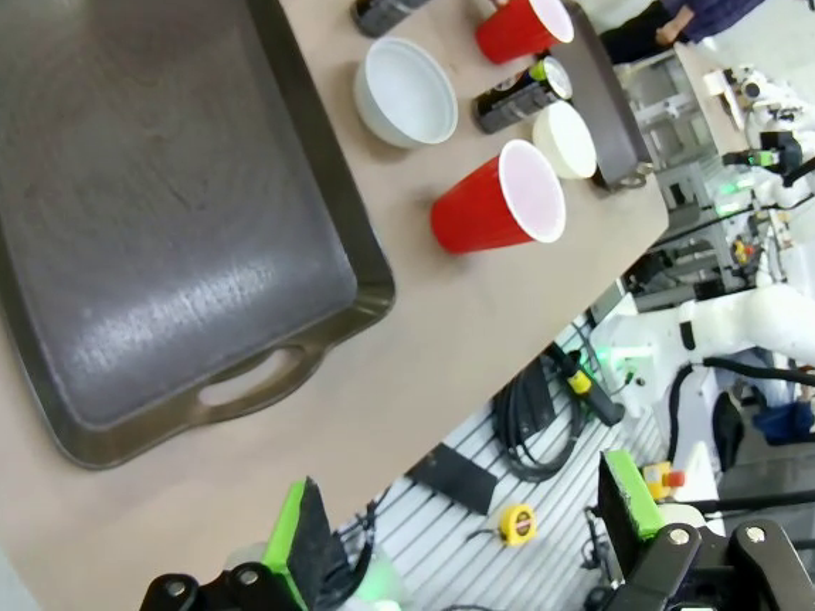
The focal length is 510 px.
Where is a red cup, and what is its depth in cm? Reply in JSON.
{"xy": [496, 221], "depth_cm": 44.5}
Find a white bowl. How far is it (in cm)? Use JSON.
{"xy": [401, 90], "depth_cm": 49.3}
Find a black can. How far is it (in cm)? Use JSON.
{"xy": [543, 85], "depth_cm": 52.9}
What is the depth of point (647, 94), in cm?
232.0
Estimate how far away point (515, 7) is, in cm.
59.1
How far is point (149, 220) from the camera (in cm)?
30.5
